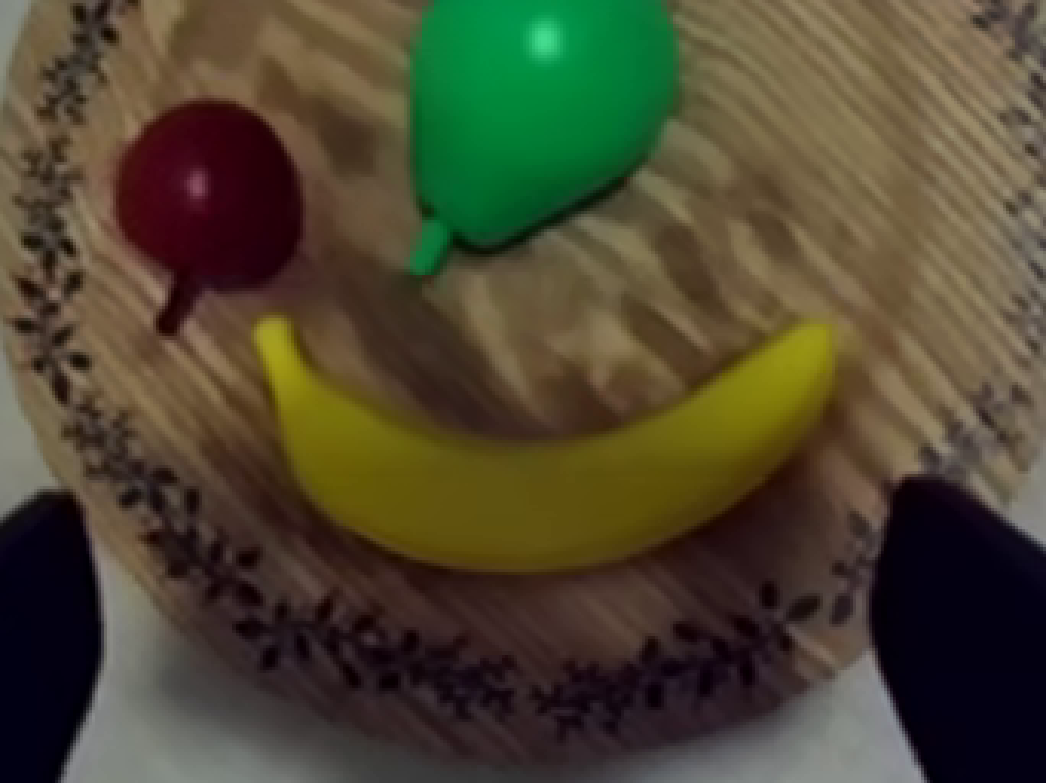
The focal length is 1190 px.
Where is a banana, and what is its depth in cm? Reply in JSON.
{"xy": [487, 506], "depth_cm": 30.0}
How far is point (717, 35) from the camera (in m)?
0.329
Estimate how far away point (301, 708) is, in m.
0.327
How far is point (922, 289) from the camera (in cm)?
31.1
